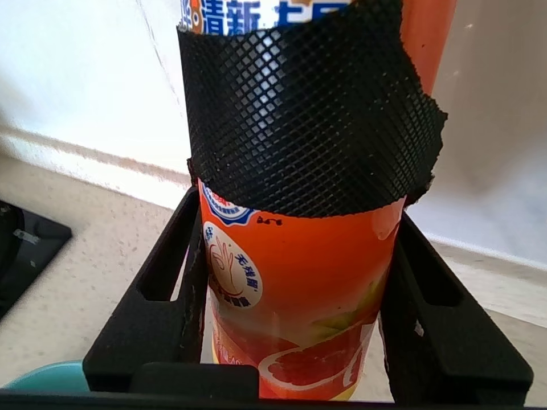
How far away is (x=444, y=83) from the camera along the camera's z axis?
16.2cm

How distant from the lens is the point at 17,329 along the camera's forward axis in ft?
0.913

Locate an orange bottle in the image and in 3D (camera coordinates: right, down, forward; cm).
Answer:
[298,296], at (0.6, 2.2, 8.9)

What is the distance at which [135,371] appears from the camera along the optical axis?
2.65 inches

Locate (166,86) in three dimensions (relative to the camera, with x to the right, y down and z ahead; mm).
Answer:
(-71, -78, 241)

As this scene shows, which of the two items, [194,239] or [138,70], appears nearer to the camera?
[194,239]

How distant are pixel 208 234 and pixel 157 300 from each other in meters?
0.021

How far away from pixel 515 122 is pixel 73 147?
0.360 m

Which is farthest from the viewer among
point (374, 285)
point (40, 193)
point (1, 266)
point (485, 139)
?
point (40, 193)

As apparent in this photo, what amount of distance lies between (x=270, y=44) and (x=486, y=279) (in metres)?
0.237

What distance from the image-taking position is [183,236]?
0.348ft

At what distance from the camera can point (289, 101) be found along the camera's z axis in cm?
6.5

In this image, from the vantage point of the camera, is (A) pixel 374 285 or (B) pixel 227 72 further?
(A) pixel 374 285

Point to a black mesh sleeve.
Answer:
(304, 114)

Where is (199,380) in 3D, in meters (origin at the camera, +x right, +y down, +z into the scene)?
(-0.013, 0.031, 0.064)

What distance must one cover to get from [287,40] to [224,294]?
0.217 ft

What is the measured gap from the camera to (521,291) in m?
0.235

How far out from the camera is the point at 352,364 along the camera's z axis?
110mm

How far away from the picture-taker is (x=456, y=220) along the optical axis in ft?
0.734
